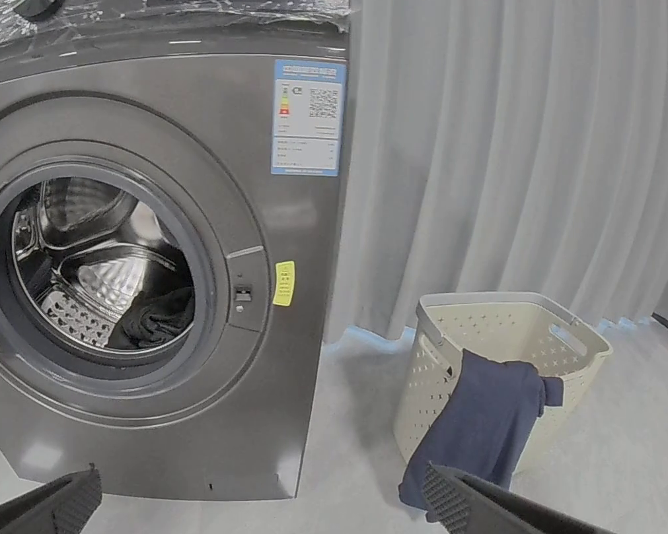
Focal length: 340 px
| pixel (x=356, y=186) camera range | 0.934 meters |
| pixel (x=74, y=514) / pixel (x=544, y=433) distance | 0.836 meters |
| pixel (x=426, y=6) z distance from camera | 0.795 meters |
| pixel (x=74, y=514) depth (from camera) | 0.062 meters |
